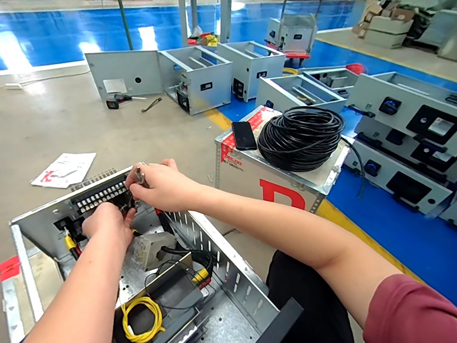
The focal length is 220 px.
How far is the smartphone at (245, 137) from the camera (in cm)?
86.3
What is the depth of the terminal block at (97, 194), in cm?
44.8
